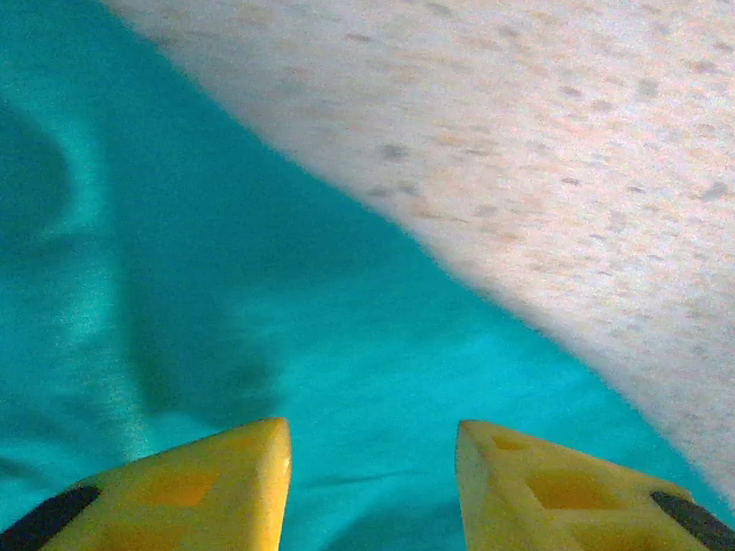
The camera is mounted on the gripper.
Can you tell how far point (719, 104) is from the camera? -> 12.7 centimetres
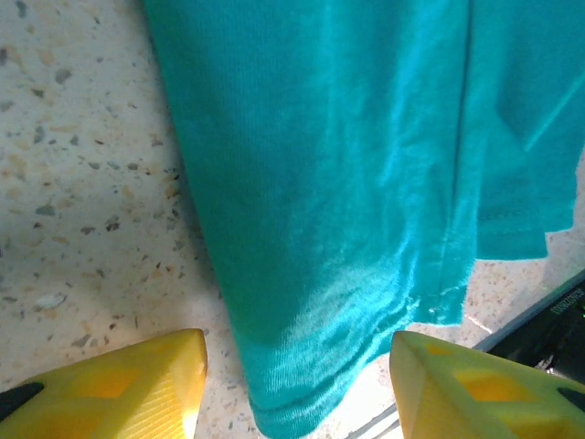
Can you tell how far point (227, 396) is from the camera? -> 11.8 centimetres
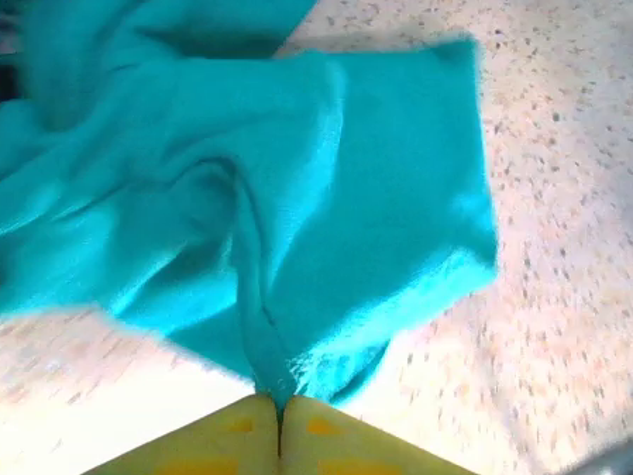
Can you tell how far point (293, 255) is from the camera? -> 16.0 centimetres
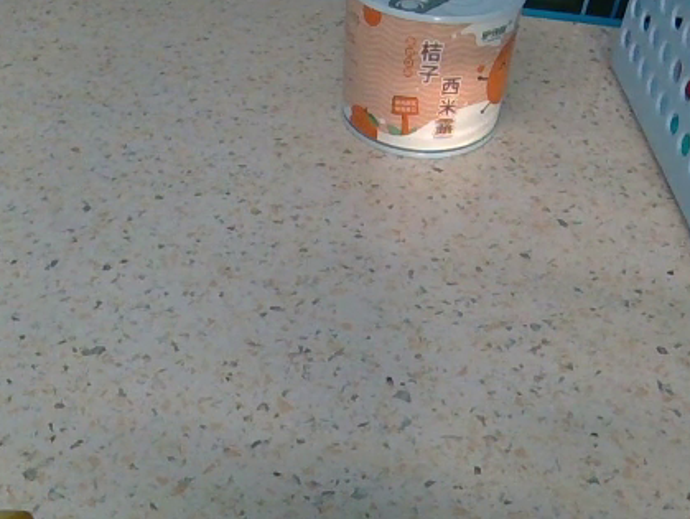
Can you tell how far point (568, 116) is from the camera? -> 31.4 centimetres
